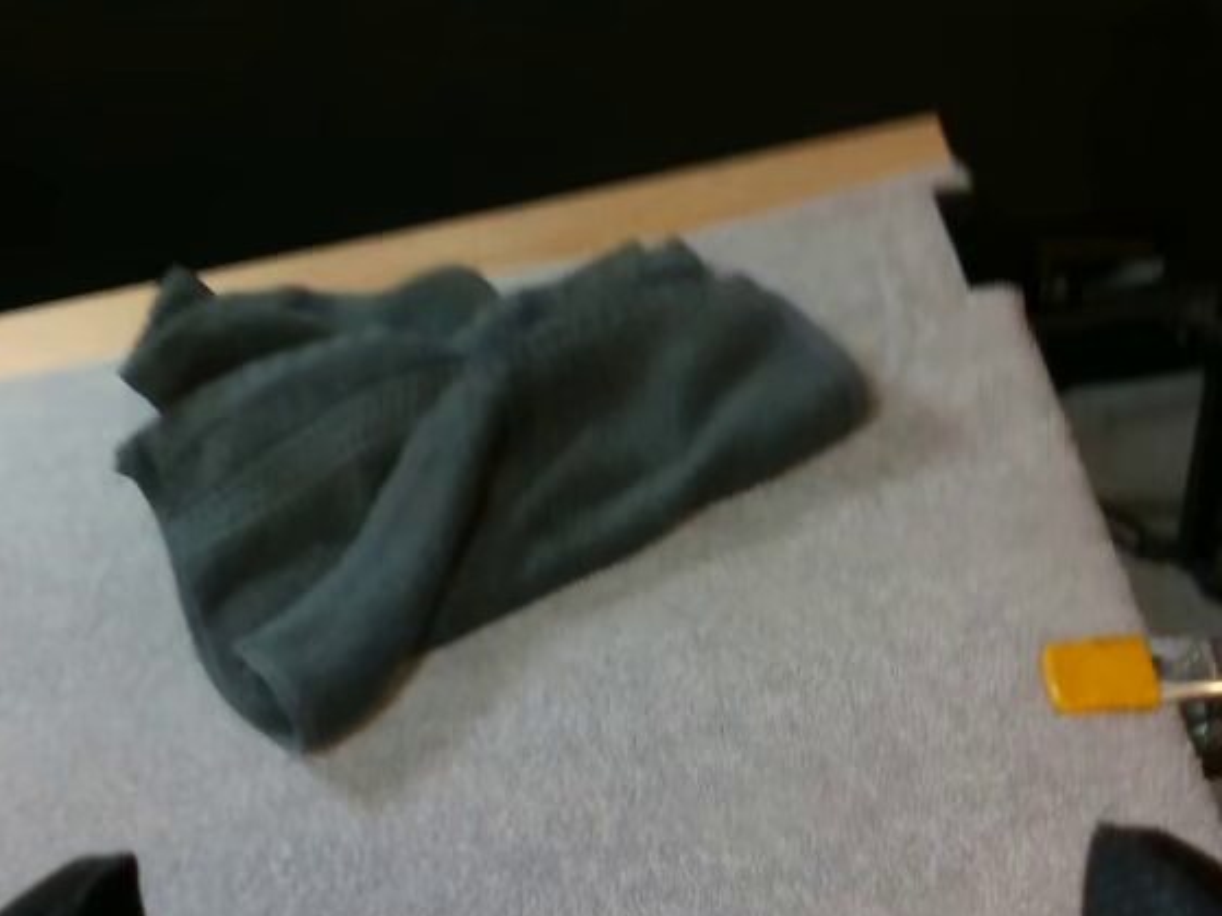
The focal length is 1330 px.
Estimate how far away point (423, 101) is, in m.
0.72
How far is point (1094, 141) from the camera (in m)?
0.62
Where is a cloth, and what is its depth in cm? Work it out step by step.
Position in the image: (370, 473)
Opposite edges: (170, 556), (685, 250)
Span in the image = √((685 − 170)² + (556 − 250)²) = 599 px
Physical span ≈ 21.1 cm
Distance = focal length × physical span / span in the image = 1330 × 21.1 / 599 = 46.8 cm
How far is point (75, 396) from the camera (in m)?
0.55
